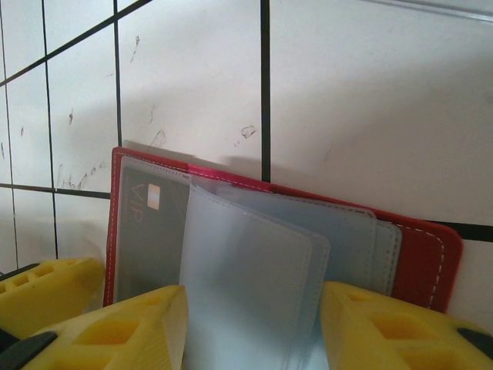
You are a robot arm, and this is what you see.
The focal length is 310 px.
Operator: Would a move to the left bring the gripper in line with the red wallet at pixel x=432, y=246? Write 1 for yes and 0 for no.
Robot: 0
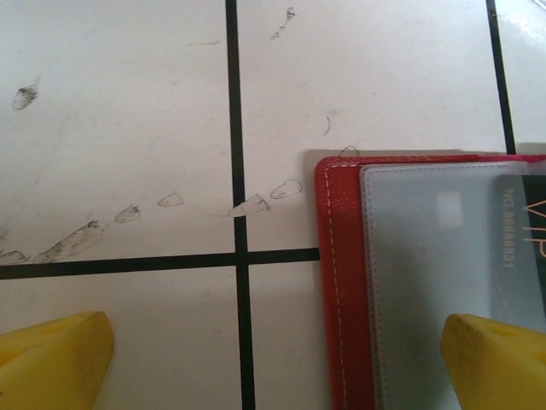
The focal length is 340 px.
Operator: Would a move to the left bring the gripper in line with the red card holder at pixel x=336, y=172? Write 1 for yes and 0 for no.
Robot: 0
